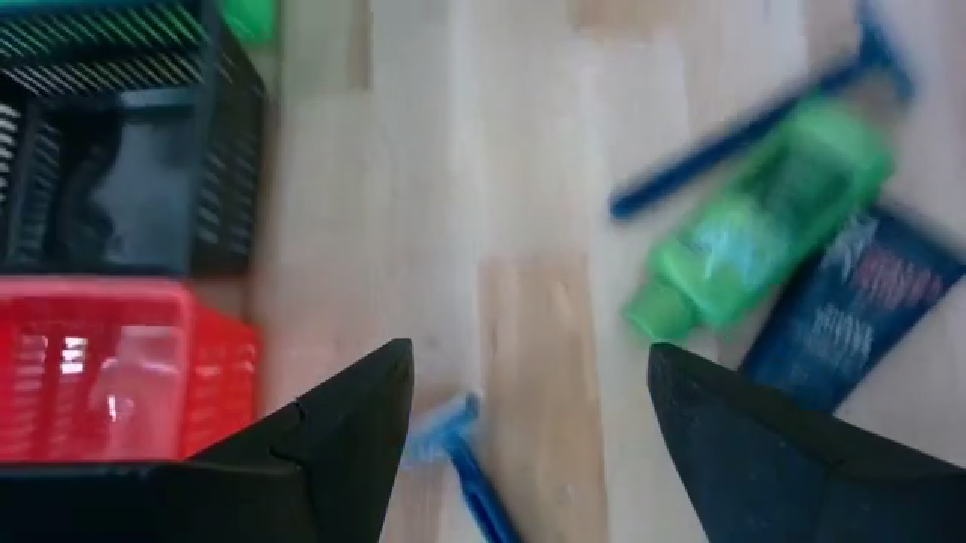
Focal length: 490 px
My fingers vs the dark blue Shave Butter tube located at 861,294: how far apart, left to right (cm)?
13.1 to the right
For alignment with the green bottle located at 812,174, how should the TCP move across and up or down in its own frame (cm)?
11.1 to the right, 3.0 up
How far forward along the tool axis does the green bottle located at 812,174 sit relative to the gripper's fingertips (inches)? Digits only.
3.4
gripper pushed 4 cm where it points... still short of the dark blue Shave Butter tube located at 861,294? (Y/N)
Y
